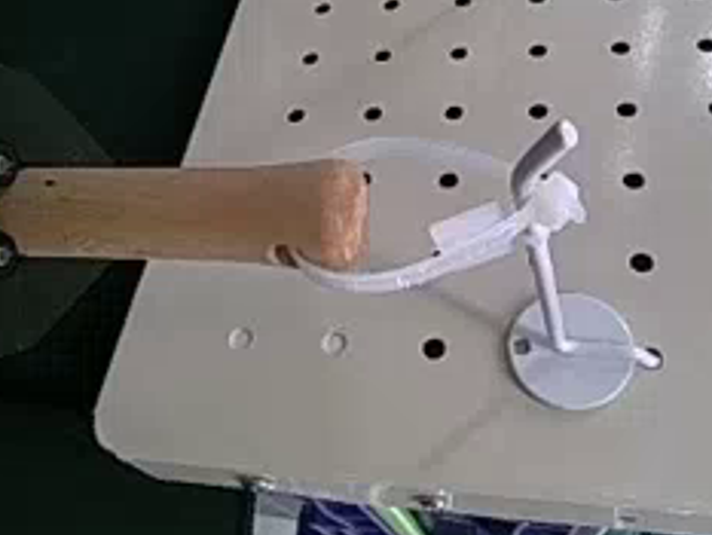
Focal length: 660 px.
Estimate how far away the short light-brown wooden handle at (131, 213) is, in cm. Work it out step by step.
True span ≈ 1.5 cm
Edge pixels: (131, 169), (131, 258)
Span in the image = 258 − 169 = 89 px
Distance from the camera = focal length × true span ÷ span in the image = 660 × 1.5 ÷ 89 = 11.1 cm
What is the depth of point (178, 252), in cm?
11.1
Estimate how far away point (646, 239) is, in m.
0.194
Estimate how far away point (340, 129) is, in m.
0.237
